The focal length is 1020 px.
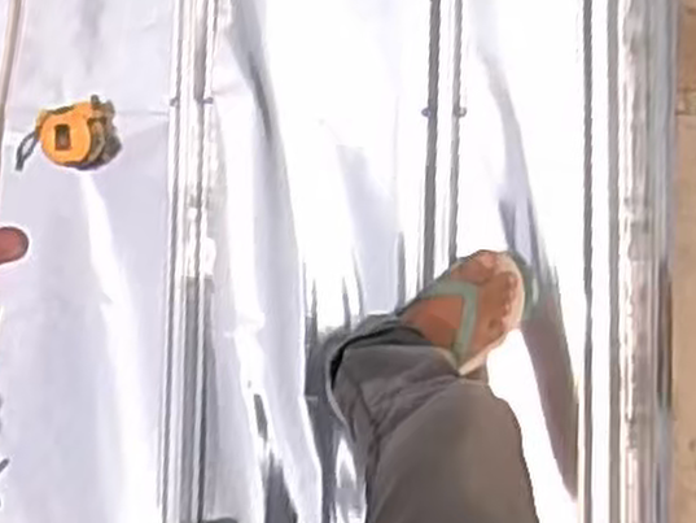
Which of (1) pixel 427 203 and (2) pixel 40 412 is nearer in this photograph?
(1) pixel 427 203

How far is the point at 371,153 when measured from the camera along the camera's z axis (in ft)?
4.138

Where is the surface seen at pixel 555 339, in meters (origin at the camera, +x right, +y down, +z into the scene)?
(0.256, 0.095, 1.274)

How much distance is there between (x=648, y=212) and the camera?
1.149 metres

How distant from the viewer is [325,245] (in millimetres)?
1243

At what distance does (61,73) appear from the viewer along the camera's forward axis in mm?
1349

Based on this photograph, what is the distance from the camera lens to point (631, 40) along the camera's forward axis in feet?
3.805

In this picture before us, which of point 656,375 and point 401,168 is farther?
point 401,168

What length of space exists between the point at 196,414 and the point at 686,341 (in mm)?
601

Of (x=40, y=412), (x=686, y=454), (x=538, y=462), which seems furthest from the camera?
(x=40, y=412)

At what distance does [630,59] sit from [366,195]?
13.74 inches

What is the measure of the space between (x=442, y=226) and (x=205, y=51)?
0.376 m

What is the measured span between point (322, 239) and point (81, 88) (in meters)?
0.395

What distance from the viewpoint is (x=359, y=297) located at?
1.201 m

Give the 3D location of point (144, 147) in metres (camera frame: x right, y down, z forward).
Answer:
(-0.273, -0.153, 1.355)

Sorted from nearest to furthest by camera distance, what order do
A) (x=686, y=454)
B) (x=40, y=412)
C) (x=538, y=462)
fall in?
(x=686, y=454) < (x=538, y=462) < (x=40, y=412)

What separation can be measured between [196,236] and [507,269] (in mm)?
391

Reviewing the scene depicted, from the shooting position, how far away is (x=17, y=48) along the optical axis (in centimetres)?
135.9

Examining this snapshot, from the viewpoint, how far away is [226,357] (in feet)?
4.332

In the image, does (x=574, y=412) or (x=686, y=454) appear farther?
(x=574, y=412)

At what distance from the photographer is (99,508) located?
4.470 ft

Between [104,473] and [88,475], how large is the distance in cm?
2.2

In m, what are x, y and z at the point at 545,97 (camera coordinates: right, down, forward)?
(0.244, -0.203, 1.255)
